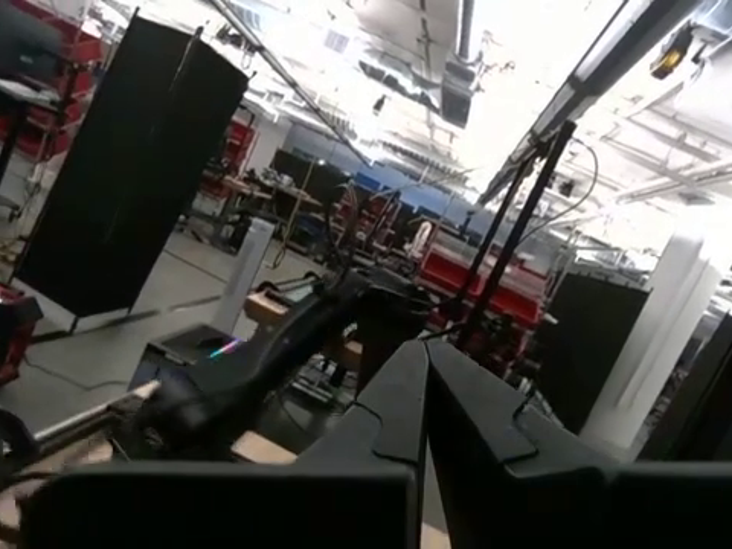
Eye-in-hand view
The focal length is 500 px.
1. If you measured from the camera, would pixel (285, 410) or pixel (112, 235) be closer?
pixel (285, 410)
2. depth check: pixel (674, 66) beyond pixel (96, 397)?
yep
3. i need the depth for pixel (52, 377)
Answer in feet. Number only.
7.6
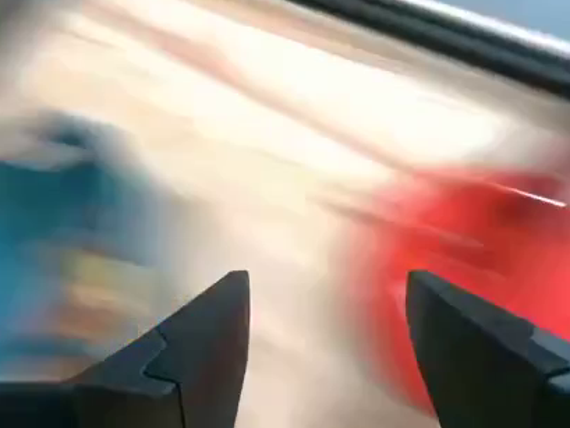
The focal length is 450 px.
4. i need the depth for pixel (223, 145)
Answer in feet. Number only.
1.2
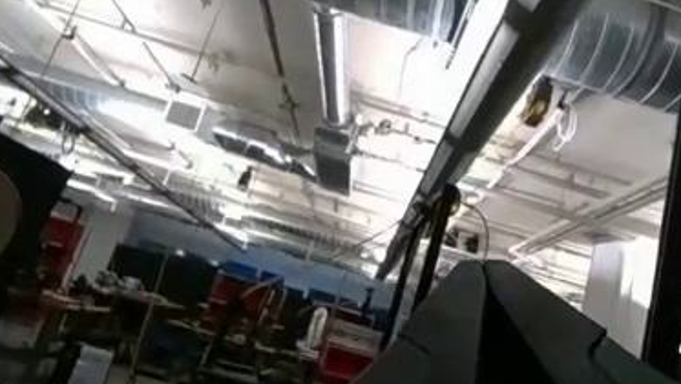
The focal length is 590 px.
5. i need the depth for pixel (31, 306)
Answer in feet. Number only.
18.3
